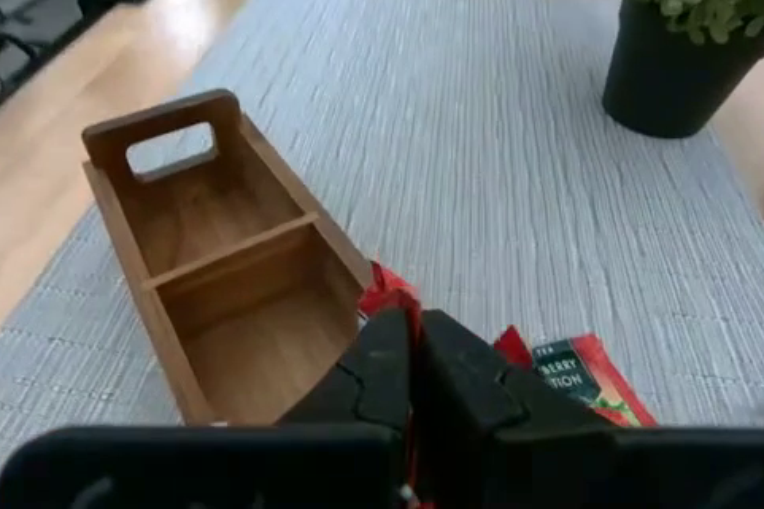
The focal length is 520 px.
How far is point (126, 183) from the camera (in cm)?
23.9
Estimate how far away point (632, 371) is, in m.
0.214
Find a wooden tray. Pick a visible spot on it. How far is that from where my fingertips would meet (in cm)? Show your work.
Where the fingertips would meet: pixel (408, 318), depth ≈ 10.9 cm
Wooden tray: pixel (246, 269), depth ≈ 20.3 cm
Forward = object depth - fingertip depth = 20.3 - 10.9 = 9.4 cm
Right of the fingertips ≈ -5.4 cm
Down from the fingertips ≈ -0.3 cm
Straight-line distance = √(forward² + right² + down²) = √(9.4² + (-5.4)² + (-0.3)²) = 10.8 cm
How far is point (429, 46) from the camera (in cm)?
40.6
